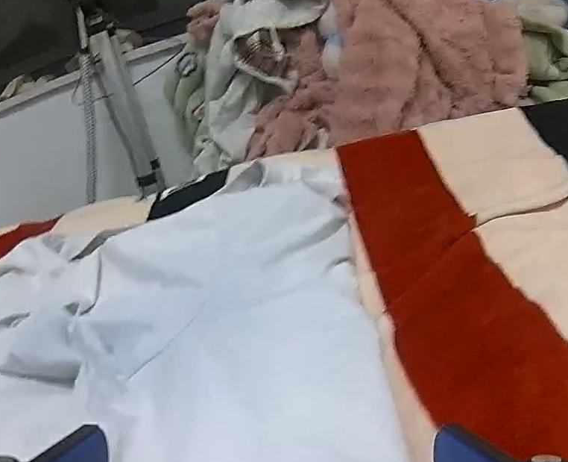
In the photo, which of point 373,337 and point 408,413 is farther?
point 373,337

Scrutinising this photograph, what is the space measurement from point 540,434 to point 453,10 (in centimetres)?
105.7

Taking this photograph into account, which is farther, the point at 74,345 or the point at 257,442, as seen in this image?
the point at 74,345

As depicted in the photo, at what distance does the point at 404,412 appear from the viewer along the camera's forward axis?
0.236 meters

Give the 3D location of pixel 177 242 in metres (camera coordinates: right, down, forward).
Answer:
(-0.078, 0.008, 0.405)

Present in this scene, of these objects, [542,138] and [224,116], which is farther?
[224,116]

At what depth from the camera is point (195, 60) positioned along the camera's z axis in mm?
1351

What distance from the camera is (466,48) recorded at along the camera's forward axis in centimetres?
105.9

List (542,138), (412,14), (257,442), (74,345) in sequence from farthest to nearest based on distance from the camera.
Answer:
(412,14)
(542,138)
(74,345)
(257,442)

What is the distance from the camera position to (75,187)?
1691 millimetres

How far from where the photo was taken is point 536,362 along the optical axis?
0.248 meters

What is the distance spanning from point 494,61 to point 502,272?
895 mm

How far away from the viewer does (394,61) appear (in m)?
1.021

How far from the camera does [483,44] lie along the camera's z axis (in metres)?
1.068

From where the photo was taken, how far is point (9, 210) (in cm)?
170.2

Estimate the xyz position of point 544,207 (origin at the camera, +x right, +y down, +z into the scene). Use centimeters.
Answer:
(20.9, -2.4, 41.3)

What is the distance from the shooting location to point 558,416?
210 mm

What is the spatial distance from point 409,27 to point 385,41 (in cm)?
7.0

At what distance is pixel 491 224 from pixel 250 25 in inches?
34.97

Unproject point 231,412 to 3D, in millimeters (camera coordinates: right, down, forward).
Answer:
(-24, 82, 243)

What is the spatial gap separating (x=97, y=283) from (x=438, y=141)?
362 millimetres

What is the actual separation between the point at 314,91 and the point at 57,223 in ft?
2.283

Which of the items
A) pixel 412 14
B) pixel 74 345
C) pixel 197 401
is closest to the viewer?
pixel 197 401
